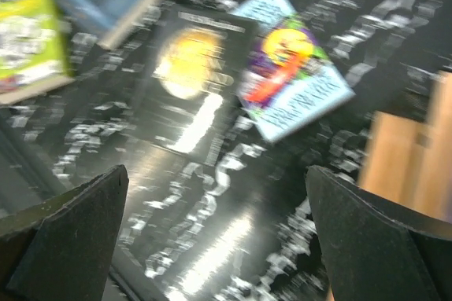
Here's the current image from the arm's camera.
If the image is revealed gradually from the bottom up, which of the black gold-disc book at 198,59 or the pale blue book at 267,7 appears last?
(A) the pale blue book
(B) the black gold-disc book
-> A
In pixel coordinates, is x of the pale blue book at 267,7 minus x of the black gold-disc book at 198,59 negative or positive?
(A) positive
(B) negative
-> A
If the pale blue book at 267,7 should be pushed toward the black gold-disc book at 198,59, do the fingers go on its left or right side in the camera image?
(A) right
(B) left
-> A
